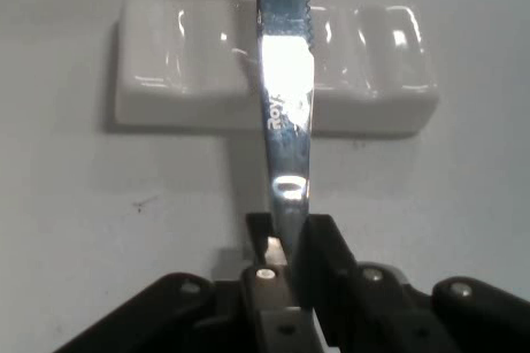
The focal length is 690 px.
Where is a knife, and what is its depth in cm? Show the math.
Location: (284, 20)
Edges: (259, 63), (312, 61)
Size in the image = sqrt((312 - 259)^2 + (63 - 61)^2) = 53 px
True size ≈ 1.4 cm
Distance = focal length * true size / size in the image = 690 * 1.4 / 53 = 18.2 cm
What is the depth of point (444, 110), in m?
0.248
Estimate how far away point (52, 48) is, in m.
0.249
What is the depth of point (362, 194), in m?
0.234
